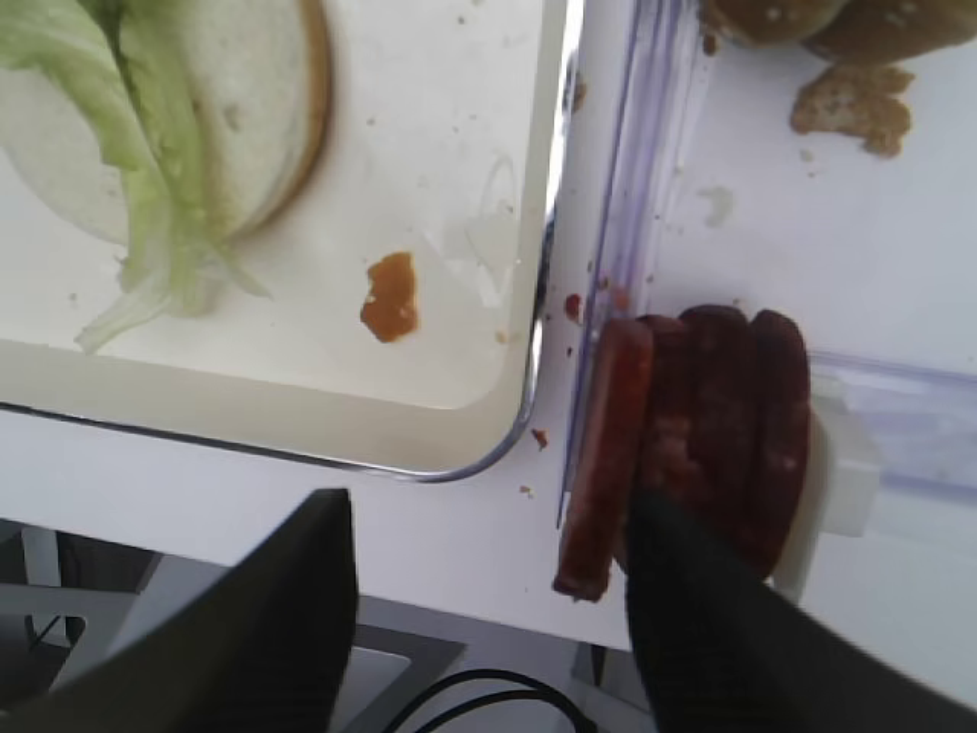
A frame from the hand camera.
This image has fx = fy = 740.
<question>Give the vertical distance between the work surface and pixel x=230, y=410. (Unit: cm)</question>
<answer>It's 1.5 cm up.</answer>
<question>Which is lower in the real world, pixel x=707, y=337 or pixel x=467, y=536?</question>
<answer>Pixel x=467, y=536 is lower.</answer>
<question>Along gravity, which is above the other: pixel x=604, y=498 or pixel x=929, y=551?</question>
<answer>Pixel x=604, y=498 is higher.</answer>
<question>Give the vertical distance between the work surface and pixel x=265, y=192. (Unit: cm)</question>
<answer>It's 1.8 cm up.</answer>
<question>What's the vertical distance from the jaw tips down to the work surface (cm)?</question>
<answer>The tips are 9.4 cm up.</answer>
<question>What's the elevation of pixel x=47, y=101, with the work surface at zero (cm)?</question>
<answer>Its height is 1.7 cm.</answer>
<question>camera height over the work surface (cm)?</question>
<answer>It's 19.5 cm up.</answer>
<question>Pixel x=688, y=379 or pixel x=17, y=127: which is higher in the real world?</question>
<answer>It's pixel x=688, y=379.</answer>
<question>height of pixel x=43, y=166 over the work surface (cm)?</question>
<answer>It's 1.6 cm up.</answer>
